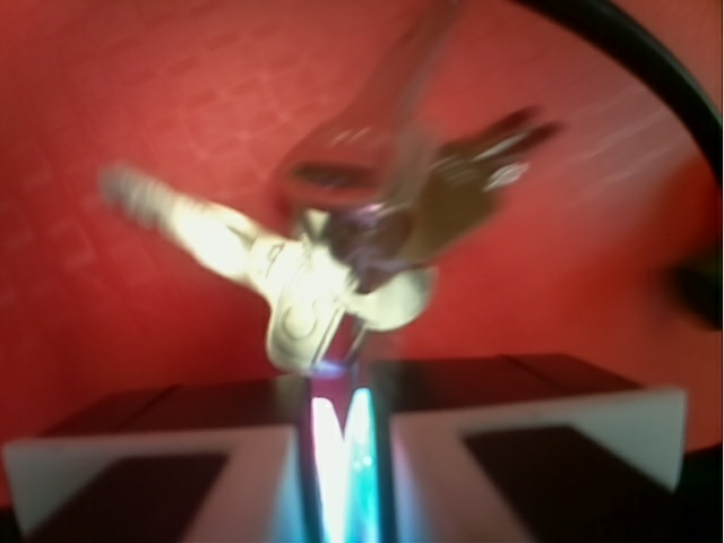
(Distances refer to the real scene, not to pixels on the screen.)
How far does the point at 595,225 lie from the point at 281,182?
3.26 inches

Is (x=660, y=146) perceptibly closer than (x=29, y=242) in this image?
No

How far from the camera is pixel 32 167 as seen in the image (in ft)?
0.23

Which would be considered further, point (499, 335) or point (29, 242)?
point (499, 335)

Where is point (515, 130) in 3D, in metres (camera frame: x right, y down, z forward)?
(0.042, -0.036, 0.089)

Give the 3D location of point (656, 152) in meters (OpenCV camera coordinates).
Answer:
(0.088, -0.035, 0.097)

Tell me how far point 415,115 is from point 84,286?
80 millimetres

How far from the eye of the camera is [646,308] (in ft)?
0.34

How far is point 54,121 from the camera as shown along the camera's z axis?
0.227ft

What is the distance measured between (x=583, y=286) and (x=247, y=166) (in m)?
0.09

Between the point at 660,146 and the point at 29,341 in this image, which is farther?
the point at 660,146

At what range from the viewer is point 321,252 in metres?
0.08

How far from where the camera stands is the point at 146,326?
77 millimetres

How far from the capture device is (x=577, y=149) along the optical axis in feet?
0.30

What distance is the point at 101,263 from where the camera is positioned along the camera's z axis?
2.92 inches

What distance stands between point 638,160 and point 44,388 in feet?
0.51

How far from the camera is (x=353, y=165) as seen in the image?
79mm

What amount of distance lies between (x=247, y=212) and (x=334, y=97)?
3.1cm

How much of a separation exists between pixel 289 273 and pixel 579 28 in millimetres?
96

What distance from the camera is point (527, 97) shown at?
0.09 meters

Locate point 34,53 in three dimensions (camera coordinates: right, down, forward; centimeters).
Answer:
(-6.2, -4.5, 6.7)
